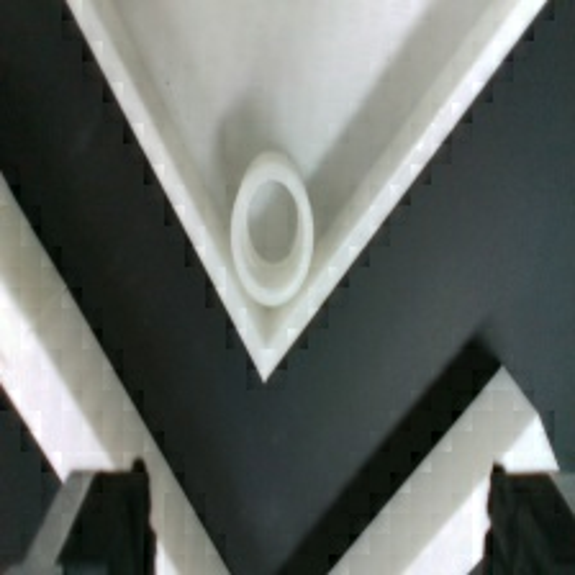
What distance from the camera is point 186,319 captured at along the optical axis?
0.623 ft

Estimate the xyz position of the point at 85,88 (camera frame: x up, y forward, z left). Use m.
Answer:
(0.046, 0.172, 0.087)

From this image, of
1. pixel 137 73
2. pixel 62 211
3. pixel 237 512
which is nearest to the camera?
pixel 137 73

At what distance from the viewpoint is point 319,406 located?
0.658 ft

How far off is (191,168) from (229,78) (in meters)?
0.027

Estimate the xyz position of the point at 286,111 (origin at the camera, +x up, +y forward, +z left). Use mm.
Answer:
(42, 176, 2)

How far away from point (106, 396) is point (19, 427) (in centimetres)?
5.7

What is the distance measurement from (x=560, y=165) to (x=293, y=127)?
123 millimetres

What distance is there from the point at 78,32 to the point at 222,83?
0.059 metres

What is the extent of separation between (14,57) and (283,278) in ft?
0.405

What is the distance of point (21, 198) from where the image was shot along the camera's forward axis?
0.583 feet

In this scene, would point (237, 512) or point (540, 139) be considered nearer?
point (540, 139)

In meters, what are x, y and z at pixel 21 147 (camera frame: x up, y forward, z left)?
(0.033, 0.174, 0.116)

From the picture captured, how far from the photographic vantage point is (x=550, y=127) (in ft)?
0.600

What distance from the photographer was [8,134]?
6.82 inches

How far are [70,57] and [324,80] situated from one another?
4.19 inches

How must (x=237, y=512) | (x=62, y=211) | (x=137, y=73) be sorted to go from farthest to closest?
(x=237, y=512) > (x=62, y=211) > (x=137, y=73)

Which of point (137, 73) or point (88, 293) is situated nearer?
point (137, 73)

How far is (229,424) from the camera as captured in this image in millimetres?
200

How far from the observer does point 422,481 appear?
201mm

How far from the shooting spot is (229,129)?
176 mm

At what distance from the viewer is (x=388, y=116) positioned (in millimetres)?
179
